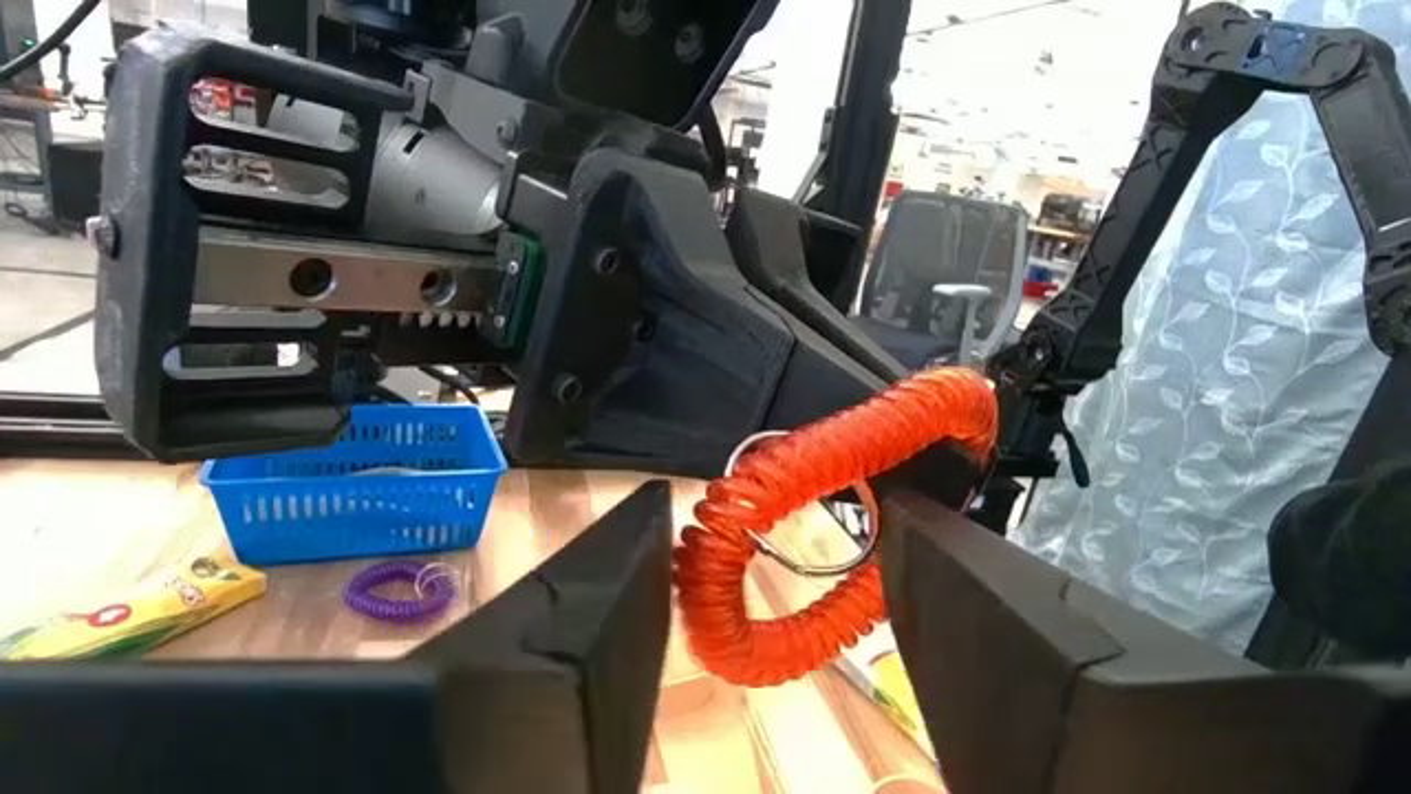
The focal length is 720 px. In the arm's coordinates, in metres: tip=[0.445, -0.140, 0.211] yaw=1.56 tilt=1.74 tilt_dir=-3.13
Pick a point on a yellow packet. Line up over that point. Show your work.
Yellow packet: pixel (203, 587)
Where the gripper would land: (758, 621)
Offset right in the picture ≈ -0.233 m
Offset up in the picture ≈ 0.214 m
Picture right, in the arm's axes = (cos(yaw), sin(yaw)) = (cos(1.56), sin(1.56)) = (0.011, 1.000)
Picture up, in the arm's axes = (-sin(yaw), cos(yaw)) = (-1.000, 0.011)
Move = offset right * picture right + offset up * picture up = -0.233 * (0.011, 1.000) + 0.214 * (-1.000, 0.011) = (-0.217, -0.231) m
New position = tip + move = (0.445, -0.140) + (-0.217, -0.231) = (0.228, -0.371) m
Distance to move = sqrt((-0.217)^2 + (-0.231)^2) = 0.317 m
Lined up before the move (within 0.02 m)? 0.317 >= 0.02, so no
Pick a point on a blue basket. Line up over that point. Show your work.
Blue basket: pixel (311, 510)
Where the gripper would land: (758, 621)
Offset right in the picture ≈ -0.209 m
Offset up in the picture ≈ 0.262 m
Picture right, in the arm's axes = (cos(yaw), sin(yaw)) = (cos(1.56), sin(1.56)) = (0.011, 1.000)
Picture up, in the arm's axes = (-sin(yaw), cos(yaw)) = (-1.000, 0.011)
Move = offset right * picture right + offset up * picture up = -0.209 * (0.011, 1.000) + 0.262 * (-1.000, 0.011) = (-0.264, -0.206) m
New position = tip + move = (0.445, -0.140) + (-0.264, -0.206) = (0.181, -0.346) m
Distance to move = sqrt((-0.264)^2 + (-0.206)^2) = 0.335 m
Lined up before the move (within 0.02 m)? 0.335 >= 0.02, so no
